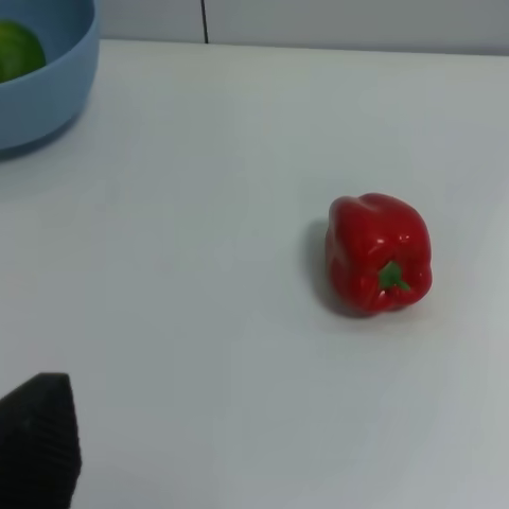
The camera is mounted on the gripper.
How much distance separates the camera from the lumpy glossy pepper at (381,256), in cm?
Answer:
The depth is 42.4 centimetres.
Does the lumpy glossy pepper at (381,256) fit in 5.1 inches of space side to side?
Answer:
yes
